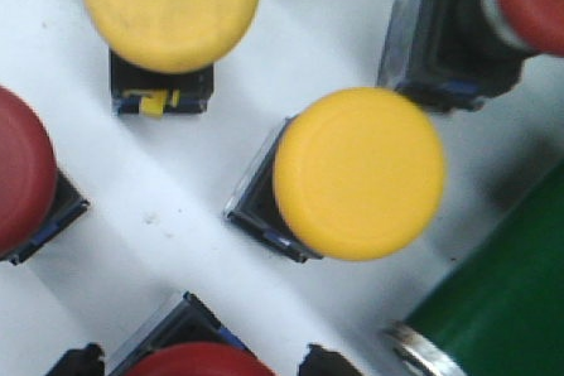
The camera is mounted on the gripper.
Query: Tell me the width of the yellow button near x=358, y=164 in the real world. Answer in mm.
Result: Approximately 38 mm.
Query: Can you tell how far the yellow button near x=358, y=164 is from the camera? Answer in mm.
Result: Roughly 136 mm.
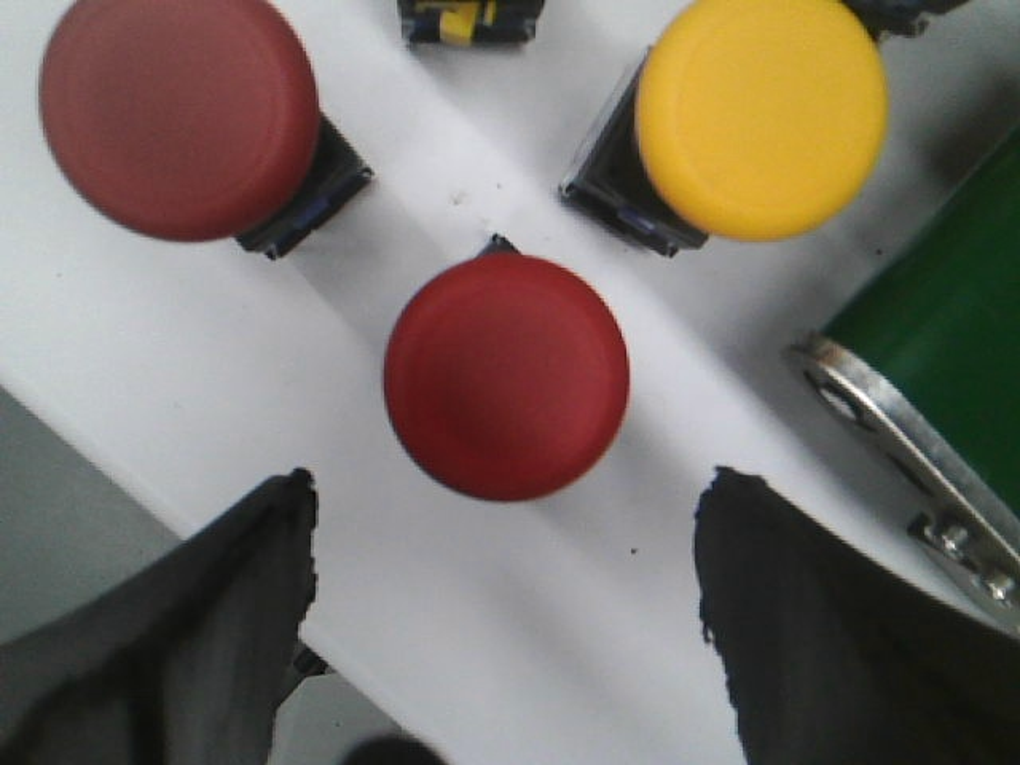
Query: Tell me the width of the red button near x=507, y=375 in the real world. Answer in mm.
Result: Approximately 37 mm.
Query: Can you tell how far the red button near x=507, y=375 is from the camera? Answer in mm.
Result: Roughly 118 mm.
